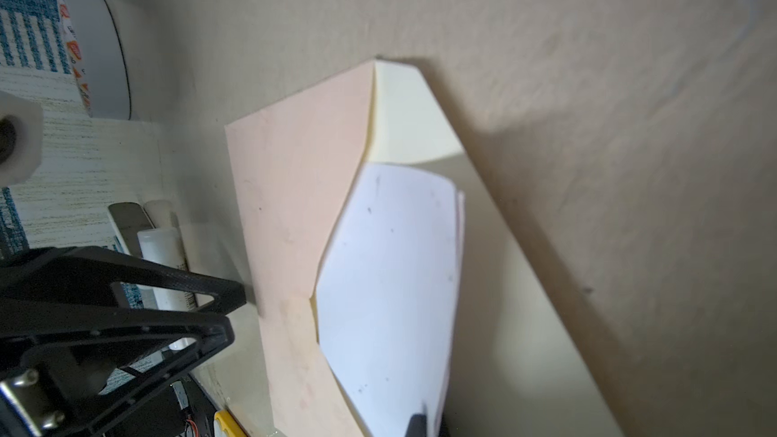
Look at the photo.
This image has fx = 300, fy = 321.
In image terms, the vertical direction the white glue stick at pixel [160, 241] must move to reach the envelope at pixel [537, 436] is down.
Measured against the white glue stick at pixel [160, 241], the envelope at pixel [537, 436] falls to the right in the image.
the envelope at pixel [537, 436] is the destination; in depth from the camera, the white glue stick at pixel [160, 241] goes closer
